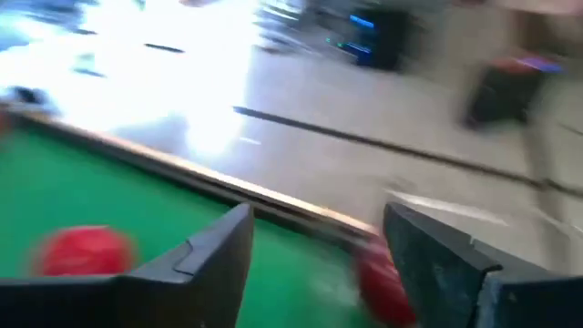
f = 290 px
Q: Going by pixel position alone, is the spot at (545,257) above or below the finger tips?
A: below
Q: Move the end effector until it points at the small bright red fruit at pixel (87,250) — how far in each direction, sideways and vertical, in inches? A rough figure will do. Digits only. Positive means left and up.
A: (+7, -3)
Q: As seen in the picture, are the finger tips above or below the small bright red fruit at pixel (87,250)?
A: above
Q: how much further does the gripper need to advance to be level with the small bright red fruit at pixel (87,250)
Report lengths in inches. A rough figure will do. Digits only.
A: 4
